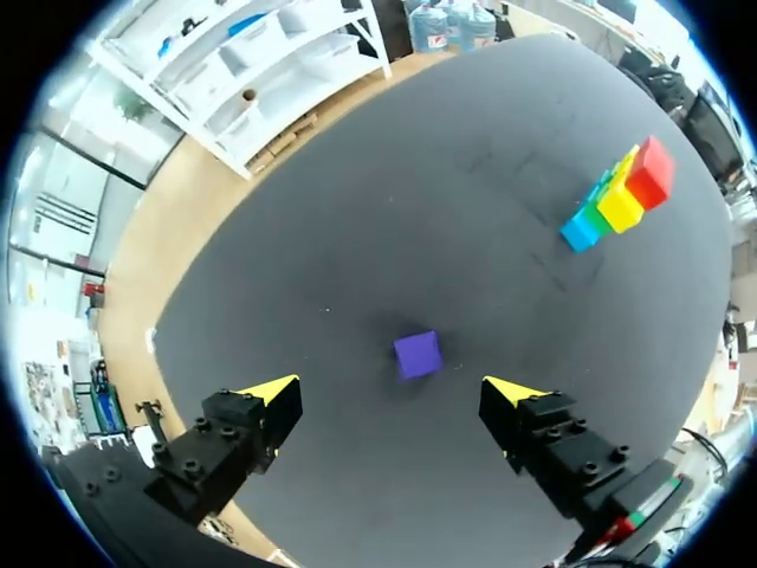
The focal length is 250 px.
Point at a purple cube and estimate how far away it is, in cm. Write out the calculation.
Position in the image: (418, 354)
Edge pixels: (398, 360), (440, 350)
Size in pixels = sqrt((440 - 398)**2 + (360 - 350)**2) = 43 px
Actual size ~ 3.2 cm
Distance from the camera = focal length * actual size / size in pixels = 250 * 3.2 / 43 = 18.6 cm
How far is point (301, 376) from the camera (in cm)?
22.2
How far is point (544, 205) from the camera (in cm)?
20.7
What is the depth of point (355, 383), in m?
0.212
